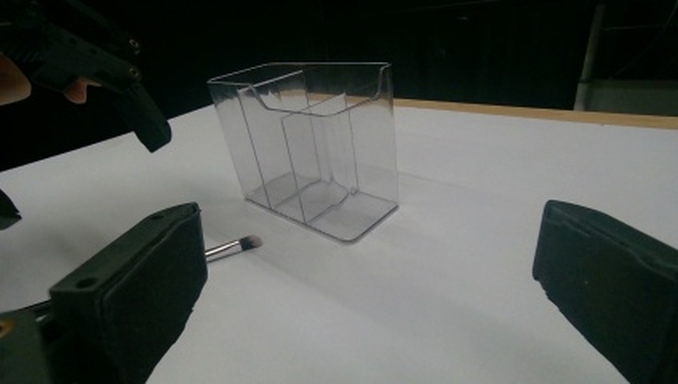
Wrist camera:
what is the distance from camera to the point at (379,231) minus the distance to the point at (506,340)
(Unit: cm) 8.3 cm more distance.
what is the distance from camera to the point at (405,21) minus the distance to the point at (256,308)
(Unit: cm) 102.4 cm more distance.
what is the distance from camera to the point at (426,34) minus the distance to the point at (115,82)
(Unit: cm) 104.5 cm more distance.
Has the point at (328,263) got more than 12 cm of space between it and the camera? Yep.
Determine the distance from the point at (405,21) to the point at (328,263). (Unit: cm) Roughly 121.0 cm.
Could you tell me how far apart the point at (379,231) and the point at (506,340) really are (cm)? It comes to 10.3 cm.
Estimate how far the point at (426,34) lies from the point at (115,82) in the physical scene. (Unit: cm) About 124.5 cm.
